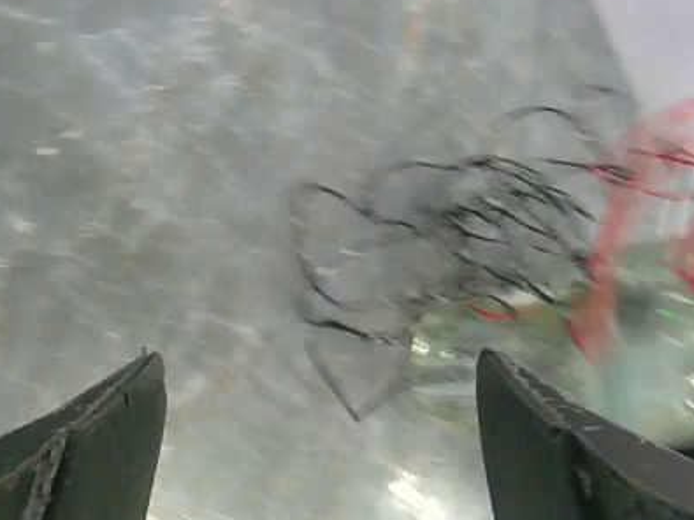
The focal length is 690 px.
Say whether the point at (116, 27) is located less than 36 centimetres from the camera that shot this.
yes
How far off is the point at (649, 325) from whoever took this picture? Tell me briefly.
It's about 25.0 centimetres away.
What is the distance between the camera and the point at (389, 408)? Tell me briefly.
Looks like 31.2 centimetres.
Is the point at (141, 241) located more distant from the camera compared to the point at (450, 190)?
no
